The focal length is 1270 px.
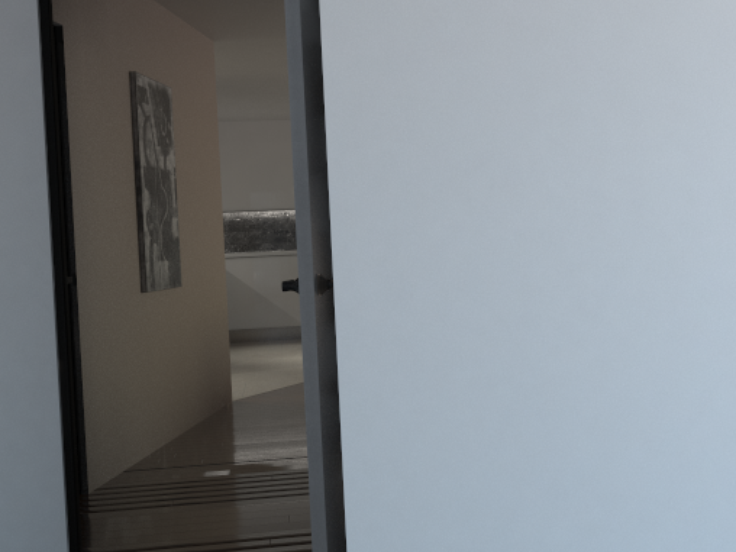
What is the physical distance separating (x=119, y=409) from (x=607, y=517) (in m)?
4.07

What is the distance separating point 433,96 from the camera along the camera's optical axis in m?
2.80

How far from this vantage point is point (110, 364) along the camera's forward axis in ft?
20.9

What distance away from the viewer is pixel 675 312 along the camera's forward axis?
2770 mm

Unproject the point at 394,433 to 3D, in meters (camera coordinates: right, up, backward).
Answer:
(0.06, -0.35, -2.84)

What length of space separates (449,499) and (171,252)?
4.90 metres

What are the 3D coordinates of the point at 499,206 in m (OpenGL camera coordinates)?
(0.29, 0.15, -2.80)

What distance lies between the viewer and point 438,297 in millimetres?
2815

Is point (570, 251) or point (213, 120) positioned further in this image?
point (213, 120)

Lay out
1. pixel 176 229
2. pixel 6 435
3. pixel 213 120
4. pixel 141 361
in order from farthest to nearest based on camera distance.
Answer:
pixel 213 120
pixel 176 229
pixel 141 361
pixel 6 435

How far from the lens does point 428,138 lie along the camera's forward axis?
9.21 feet

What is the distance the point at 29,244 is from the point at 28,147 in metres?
0.31

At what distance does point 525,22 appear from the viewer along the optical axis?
2.78 meters

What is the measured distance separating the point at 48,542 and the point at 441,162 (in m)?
2.19

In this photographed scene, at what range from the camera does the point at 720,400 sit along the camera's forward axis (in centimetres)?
277

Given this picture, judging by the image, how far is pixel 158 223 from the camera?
23.8 ft

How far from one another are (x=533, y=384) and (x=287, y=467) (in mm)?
3632

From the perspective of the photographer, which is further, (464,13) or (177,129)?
(177,129)

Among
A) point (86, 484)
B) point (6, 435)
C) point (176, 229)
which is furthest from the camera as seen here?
point (176, 229)

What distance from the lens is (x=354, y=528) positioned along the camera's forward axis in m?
2.85

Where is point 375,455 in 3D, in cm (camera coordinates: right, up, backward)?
(2, -40, -284)

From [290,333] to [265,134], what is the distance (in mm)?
2309
